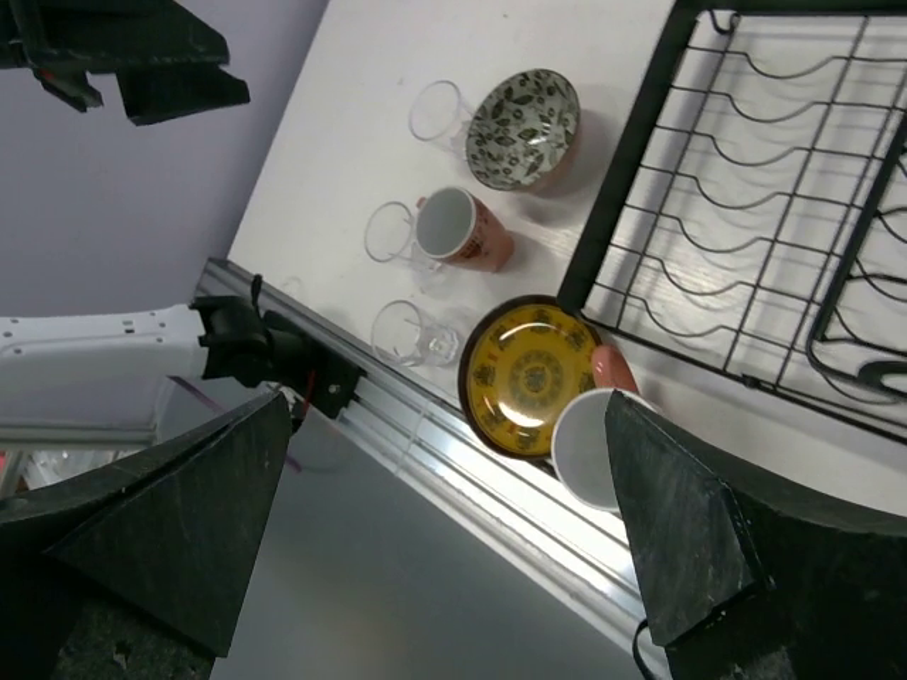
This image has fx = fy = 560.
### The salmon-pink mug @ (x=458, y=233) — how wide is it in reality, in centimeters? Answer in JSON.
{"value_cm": 6.4}

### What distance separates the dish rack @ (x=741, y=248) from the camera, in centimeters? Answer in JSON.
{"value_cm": 41.6}

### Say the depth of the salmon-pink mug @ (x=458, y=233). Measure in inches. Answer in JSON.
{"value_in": 19.6}

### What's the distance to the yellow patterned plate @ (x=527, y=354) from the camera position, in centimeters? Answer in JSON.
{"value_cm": 52.5}

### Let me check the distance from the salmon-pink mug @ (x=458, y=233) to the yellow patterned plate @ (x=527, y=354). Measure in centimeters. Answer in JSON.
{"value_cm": 13.0}

